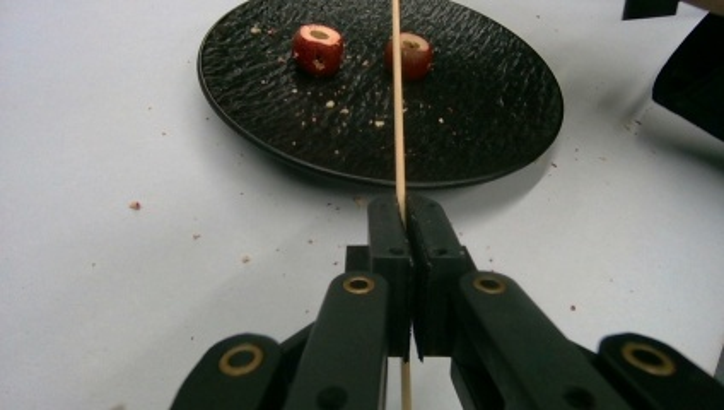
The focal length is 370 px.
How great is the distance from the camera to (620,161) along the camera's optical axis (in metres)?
0.217

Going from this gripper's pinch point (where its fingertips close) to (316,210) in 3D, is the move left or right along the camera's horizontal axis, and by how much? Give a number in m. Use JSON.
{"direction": "left", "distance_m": 0.030}

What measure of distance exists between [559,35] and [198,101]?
0.299 metres

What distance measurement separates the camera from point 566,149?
218 millimetres

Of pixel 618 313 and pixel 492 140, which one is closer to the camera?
pixel 618 313

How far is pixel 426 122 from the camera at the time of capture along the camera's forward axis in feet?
0.668

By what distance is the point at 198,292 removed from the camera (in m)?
0.138

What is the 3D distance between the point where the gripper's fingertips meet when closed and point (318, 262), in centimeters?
5.0

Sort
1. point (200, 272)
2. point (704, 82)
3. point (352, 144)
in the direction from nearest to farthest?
point (200, 272), point (352, 144), point (704, 82)

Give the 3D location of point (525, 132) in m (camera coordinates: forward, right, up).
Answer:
(0.193, 0.085, 0.038)

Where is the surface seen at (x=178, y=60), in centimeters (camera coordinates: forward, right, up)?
(23.2, -11.6, 9.1)

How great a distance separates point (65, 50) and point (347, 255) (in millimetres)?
249

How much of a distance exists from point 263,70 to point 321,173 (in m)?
0.095

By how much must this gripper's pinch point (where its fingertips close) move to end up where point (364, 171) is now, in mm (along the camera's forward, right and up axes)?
(43, -9, 22)

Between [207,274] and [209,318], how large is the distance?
0.018 meters

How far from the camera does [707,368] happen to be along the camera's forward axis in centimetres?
14.0

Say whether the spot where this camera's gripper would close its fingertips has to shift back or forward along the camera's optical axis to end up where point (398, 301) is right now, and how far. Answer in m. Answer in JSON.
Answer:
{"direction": "back", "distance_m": 0.035}

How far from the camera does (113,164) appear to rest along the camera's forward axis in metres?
0.173

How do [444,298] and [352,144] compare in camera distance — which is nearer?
[444,298]

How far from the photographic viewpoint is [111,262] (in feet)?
0.465

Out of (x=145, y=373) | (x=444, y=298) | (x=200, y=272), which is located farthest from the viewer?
(x=200, y=272)

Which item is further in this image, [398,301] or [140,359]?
[140,359]

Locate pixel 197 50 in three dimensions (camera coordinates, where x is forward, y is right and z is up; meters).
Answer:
(0.242, -0.108, 0.102)

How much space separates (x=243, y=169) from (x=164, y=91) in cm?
8.0

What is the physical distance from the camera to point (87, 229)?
0.150 meters

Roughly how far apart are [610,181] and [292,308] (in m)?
0.183

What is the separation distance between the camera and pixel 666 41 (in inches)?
13.02
